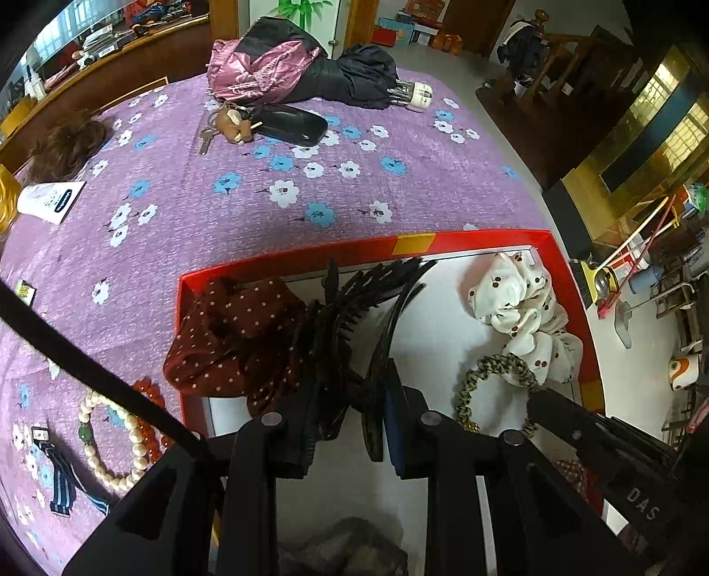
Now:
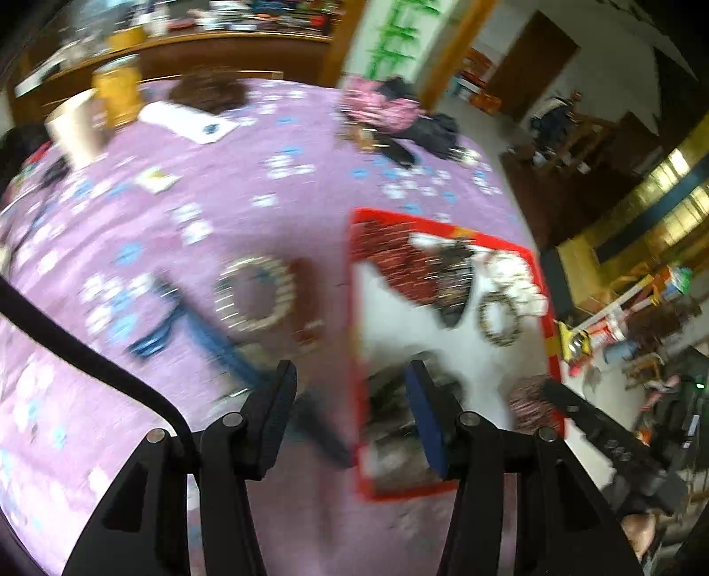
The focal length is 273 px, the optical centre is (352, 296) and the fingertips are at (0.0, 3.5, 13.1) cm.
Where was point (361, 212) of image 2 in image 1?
[189, 282]
